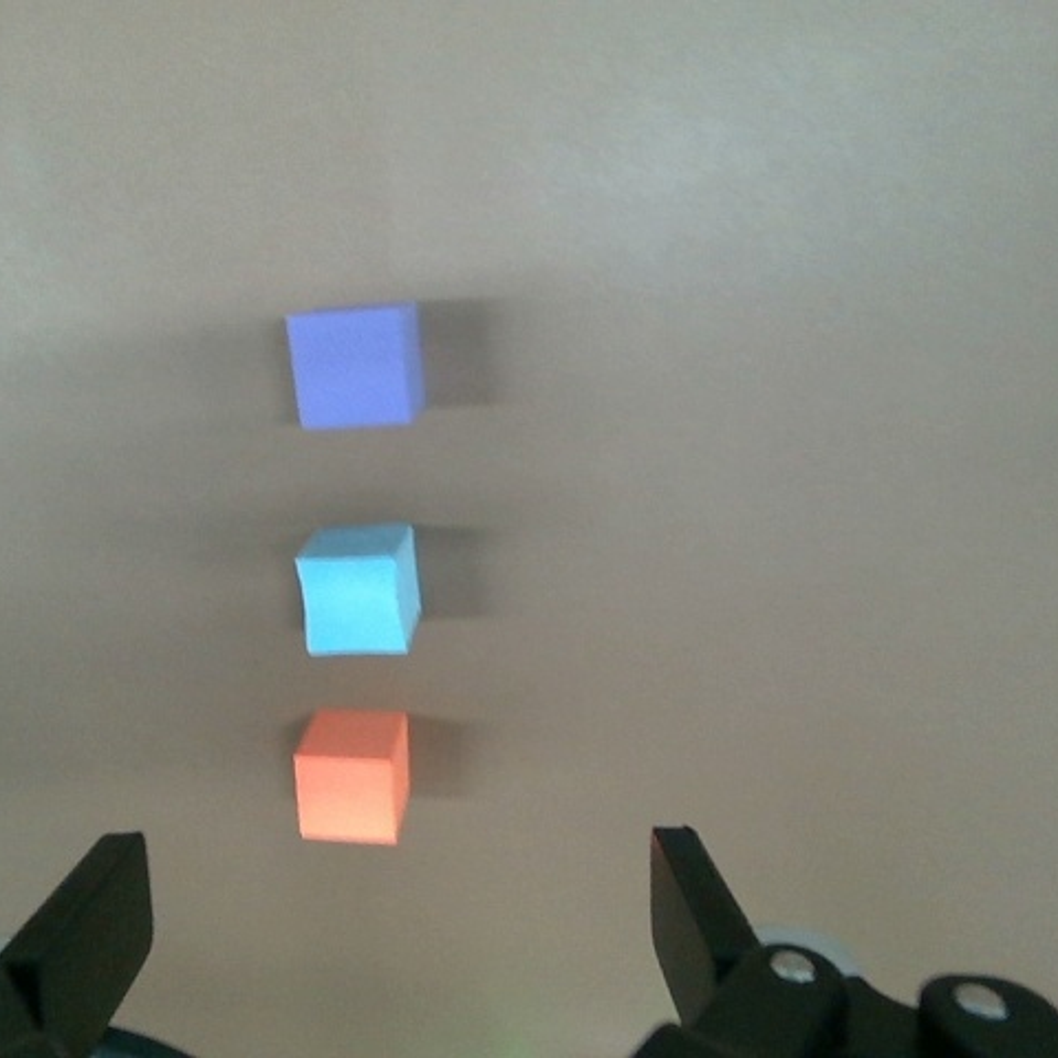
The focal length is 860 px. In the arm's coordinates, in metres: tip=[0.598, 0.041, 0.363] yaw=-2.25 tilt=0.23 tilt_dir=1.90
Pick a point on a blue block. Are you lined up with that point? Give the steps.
Blue block: at (355, 571)
Spot straight below the gripper: (508, 445)
Error right in the picture ≈ -0.081 m
Error up in the picture ≈ -0.060 m
Picture right, in the arm's axes = (cos(yaw), sin(yaw)) = (cos(-2.25), sin(-2.25)) = (-0.628, -0.778)
Picture up, in the arm's axes = (-sin(yaw), cos(yaw)) = (0.778, -0.628)
Move = error right * picture right + error up * picture up = -0.081 * (-0.628, -0.778) + (-0.060) * (0.778, -0.628) = (0.004, 0.101) m
Target = tip + move = (0.598, 0.041) + (0.004, 0.101) = (0.602, 0.142) m
Distance to move = sqrt(0.004^2 + 0.101^2) = 0.101 m
Lined up (within 0.02 m)? 0.101 >= 0.02, so no
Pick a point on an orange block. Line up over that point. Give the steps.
Orange block: at (351, 759)
Spot straight below the gripper: (508, 445)
Error right in the picture ≈ -0.092 m
Error up in the picture ≈ -0.187 m
Picture right, in the arm's axes = (cos(yaw), sin(yaw)) = (cos(-2.25), sin(-2.25)) = (-0.628, -0.778)
Picture up, in the arm's axes = (-sin(yaw), cos(yaw)) = (0.778, -0.628)
Move = error right * picture right + error up * picture up = -0.092 * (-0.628, -0.778) + (-0.187) * (0.778, -0.628) = (-0.088, 0.189) m
Target = tip + move = (0.598, 0.041) + (-0.088, 0.189) = (0.510, 0.230) m
Distance to move = sqrt((-0.088)^2 + 0.189^2) = 0.208 m
Already lined up (within 0.02 m)? 0.208 >= 0.02, so no
